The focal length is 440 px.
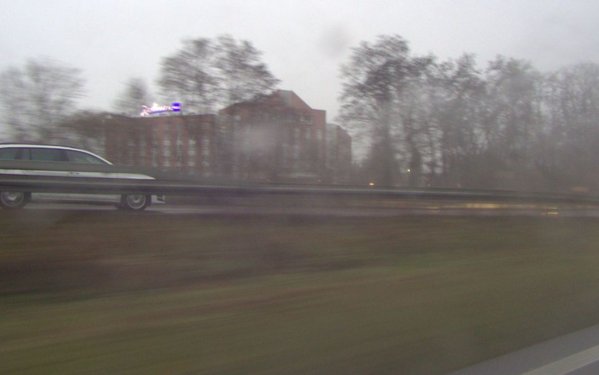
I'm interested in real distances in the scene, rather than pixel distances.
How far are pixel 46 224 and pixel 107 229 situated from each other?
3.15ft

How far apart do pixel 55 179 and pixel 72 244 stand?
172cm

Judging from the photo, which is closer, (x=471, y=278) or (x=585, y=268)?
(x=471, y=278)

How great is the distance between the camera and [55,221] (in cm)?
692

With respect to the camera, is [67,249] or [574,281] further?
[574,281]

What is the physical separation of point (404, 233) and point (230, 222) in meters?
4.14

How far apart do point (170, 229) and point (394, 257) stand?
4.39 metres

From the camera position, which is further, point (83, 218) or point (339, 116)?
point (339, 116)

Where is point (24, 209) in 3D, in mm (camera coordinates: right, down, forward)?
(-4529, 361, 6861)

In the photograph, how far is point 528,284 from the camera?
6804 mm

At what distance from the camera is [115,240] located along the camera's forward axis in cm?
685

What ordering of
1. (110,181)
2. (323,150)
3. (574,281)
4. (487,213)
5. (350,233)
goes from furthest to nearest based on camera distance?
1. (323,150)
2. (487,213)
3. (350,233)
4. (110,181)
5. (574,281)

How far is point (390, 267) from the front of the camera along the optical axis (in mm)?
7822

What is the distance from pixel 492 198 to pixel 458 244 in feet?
12.8

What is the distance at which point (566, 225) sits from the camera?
46.2 feet

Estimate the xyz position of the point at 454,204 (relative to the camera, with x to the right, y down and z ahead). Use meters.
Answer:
(4.13, 0.42, 12.48)

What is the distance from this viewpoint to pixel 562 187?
1523 cm

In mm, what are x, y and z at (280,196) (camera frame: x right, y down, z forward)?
(-438, 177, 9661)

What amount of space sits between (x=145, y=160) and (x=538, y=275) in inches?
272

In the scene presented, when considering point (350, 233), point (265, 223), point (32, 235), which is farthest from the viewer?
point (350, 233)

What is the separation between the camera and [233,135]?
4859cm

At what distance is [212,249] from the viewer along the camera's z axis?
297 inches

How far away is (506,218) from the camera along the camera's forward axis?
1341 centimetres
